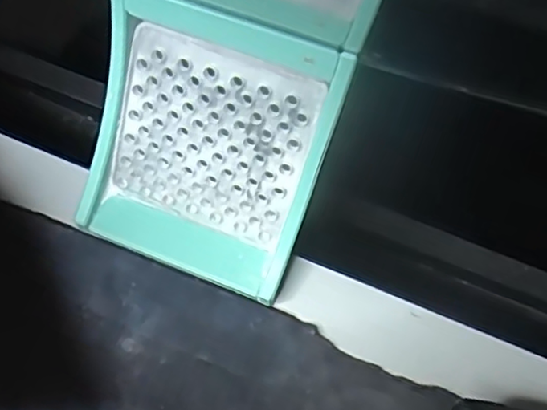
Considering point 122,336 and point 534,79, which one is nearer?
point 122,336

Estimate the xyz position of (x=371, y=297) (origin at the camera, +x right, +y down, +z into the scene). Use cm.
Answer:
(3.3, 3.2, 21.8)

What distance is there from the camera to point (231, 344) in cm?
20.6

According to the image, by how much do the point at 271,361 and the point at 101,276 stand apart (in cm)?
6.5

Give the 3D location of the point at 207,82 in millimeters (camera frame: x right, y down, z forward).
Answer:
(-21, -39, 191)

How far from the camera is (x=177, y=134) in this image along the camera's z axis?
202mm

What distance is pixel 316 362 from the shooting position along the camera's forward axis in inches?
8.08

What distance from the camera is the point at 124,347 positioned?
20.4cm

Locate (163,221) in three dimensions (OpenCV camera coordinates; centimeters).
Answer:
(-3.9, 0.6, 21.6)

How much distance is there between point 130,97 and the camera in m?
0.199

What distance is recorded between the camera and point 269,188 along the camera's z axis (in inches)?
8.00

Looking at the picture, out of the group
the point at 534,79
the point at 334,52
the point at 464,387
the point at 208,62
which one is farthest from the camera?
the point at 534,79

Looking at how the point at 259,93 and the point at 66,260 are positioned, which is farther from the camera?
the point at 66,260

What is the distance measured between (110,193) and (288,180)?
0.066 metres

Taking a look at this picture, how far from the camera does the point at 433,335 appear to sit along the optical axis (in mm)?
216

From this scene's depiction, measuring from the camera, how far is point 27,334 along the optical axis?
204mm

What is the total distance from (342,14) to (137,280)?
4.37 inches

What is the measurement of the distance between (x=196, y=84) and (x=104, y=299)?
8.1 cm

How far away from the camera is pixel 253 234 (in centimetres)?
21.3

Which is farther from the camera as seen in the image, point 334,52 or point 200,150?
point 200,150

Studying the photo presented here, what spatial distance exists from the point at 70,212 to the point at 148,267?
48 millimetres

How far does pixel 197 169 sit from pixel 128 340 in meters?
0.062

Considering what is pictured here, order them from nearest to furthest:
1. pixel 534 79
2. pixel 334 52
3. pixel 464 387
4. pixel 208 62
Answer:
1. pixel 334 52
2. pixel 208 62
3. pixel 464 387
4. pixel 534 79
